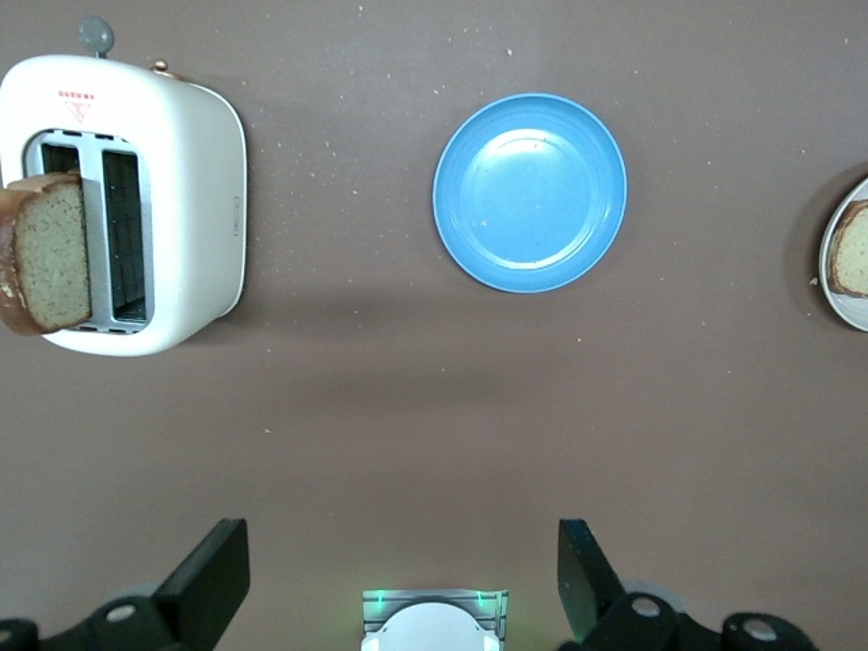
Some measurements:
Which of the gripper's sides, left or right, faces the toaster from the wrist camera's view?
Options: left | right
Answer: left
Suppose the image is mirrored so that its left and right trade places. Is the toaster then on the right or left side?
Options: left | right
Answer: right
